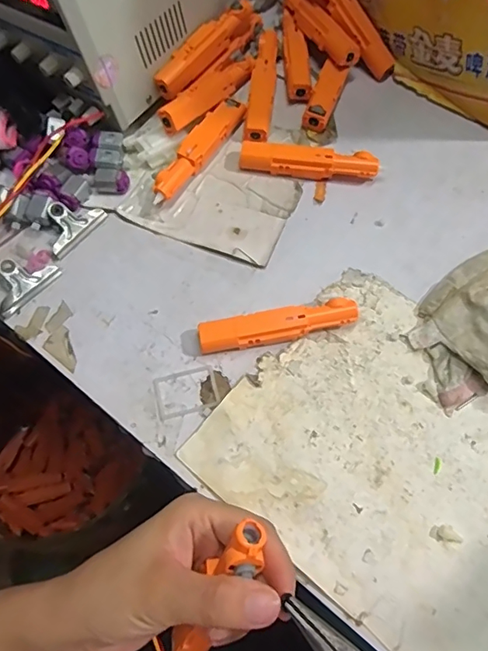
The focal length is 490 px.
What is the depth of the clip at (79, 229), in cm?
40.5
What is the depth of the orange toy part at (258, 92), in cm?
46.2
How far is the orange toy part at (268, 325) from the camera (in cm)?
37.3
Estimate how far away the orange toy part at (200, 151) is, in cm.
43.3
